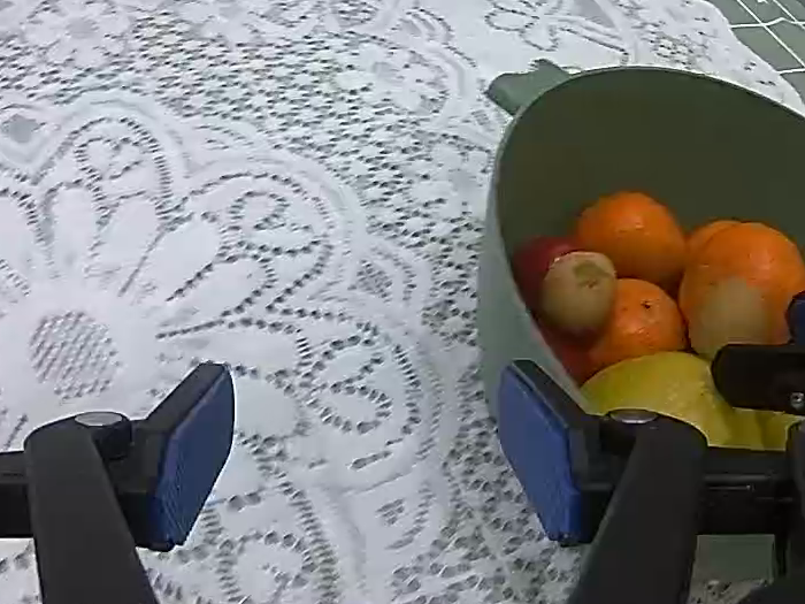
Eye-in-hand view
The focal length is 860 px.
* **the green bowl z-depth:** 0.328 metres
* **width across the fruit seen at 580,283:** 0.025 metres
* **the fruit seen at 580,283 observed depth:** 0.270 metres
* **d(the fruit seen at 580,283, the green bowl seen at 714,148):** 0.103 metres
